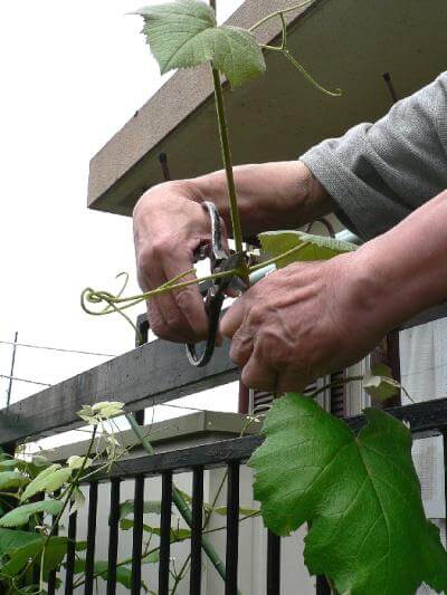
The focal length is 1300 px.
The overall length of the curled tendril located at (x=165, y=287) works out to 201 mm.
The 3D distance between the pruning shears located at (x=216, y=285) and the curled tendril located at (x=165, y=287) comes to 44 mm.
